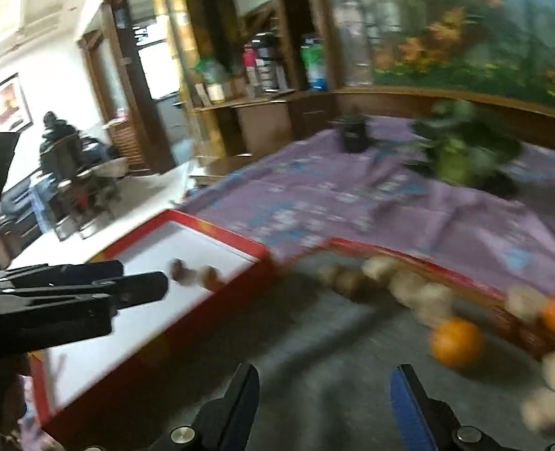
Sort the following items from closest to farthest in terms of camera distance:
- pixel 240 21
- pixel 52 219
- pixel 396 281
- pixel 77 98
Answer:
pixel 396 281, pixel 240 21, pixel 52 219, pixel 77 98

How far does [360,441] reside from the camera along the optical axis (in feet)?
0.503

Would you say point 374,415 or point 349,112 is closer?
point 374,415

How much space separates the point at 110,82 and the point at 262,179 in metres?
4.713

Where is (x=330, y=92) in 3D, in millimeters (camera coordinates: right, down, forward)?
(238, -673, 1501)

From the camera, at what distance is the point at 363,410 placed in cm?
17.1

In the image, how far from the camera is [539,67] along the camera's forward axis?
824 mm

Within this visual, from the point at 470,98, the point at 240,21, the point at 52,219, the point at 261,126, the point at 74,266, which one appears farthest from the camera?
the point at 52,219

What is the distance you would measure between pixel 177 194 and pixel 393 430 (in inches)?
117.81

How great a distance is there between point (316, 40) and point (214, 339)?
154.8cm

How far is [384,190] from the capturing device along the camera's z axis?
0.423 m

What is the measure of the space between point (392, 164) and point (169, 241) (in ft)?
1.177

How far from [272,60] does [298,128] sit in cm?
54.3

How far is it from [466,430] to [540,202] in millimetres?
402

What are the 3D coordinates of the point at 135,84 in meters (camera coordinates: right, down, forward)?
(-1.677, -1.720, 3.298)

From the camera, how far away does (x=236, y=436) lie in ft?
0.246

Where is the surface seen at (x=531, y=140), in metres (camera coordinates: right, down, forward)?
(0.916, -0.378, 0.909)

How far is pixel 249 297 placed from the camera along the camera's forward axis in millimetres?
286

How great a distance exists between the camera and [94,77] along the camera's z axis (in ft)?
12.669

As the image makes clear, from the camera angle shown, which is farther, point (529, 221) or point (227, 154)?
point (227, 154)

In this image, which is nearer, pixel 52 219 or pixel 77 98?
pixel 52 219

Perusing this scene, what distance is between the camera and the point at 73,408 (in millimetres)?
186

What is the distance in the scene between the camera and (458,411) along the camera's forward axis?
0.491ft
